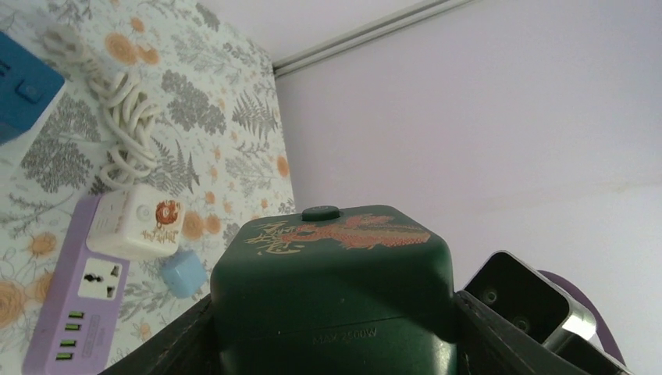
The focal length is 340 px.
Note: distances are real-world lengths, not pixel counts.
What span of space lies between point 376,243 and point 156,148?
0.432m

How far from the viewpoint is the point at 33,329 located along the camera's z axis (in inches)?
11.02

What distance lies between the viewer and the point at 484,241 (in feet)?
2.074

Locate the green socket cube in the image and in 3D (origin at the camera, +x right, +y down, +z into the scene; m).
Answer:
[336, 273], at (0.001, 0.019, 0.074)

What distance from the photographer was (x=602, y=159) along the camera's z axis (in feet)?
1.866

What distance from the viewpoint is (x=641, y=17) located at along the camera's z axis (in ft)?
1.840

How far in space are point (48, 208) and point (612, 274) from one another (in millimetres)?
775

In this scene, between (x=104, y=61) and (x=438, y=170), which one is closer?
(x=104, y=61)

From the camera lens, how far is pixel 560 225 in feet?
1.922

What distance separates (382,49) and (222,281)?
0.746 m

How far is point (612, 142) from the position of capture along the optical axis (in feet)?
1.852

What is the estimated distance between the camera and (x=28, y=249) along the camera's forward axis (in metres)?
0.289

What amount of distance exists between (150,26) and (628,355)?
2.894 ft

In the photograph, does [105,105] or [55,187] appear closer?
[55,187]

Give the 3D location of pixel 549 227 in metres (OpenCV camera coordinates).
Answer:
(0.384, 0.073, 0.592)

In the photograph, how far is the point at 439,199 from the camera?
2.195 feet

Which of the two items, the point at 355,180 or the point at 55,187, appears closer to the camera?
the point at 55,187

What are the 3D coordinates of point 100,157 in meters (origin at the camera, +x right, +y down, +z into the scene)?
(-0.252, -0.032, 0.364)
